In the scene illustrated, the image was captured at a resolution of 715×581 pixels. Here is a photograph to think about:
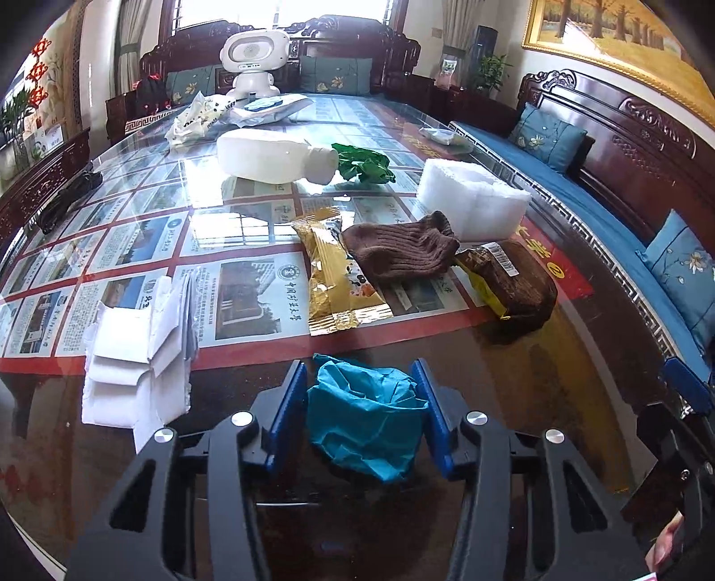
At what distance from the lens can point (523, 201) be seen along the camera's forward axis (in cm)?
22.0

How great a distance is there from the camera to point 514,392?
0.461ft

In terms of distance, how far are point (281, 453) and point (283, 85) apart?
6.361 ft

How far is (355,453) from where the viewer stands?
93 mm

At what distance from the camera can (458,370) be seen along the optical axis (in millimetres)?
147

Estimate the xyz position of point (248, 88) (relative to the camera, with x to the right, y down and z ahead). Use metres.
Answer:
(-0.405, -0.765, 0.724)

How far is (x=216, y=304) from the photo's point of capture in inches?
6.03

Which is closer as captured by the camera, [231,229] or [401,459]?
[401,459]

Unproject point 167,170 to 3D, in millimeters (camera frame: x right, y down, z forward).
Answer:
(-267, -178, 283)

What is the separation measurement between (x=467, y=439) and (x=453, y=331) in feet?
0.332

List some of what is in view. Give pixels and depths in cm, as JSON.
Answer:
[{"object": "crumpled teal wad", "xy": [364, 420], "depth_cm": 9.3}, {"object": "gold snack wrapper", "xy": [339, 277], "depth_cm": 14.1}, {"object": "brown packet", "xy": [514, 277], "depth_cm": 16.8}, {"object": "brown sock", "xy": [402, 246], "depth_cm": 19.4}, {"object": "white bottle", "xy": [272, 156], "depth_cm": 23.5}, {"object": "green scrap", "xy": [364, 167], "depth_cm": 25.5}]

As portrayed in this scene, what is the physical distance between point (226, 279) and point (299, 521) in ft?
0.487

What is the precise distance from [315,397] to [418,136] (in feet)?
1.951

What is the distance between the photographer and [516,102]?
133.0cm

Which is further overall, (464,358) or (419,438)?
(464,358)

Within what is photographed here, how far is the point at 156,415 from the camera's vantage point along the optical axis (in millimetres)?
94

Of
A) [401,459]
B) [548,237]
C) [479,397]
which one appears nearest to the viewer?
[401,459]

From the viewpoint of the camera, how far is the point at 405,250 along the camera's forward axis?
0.192 metres
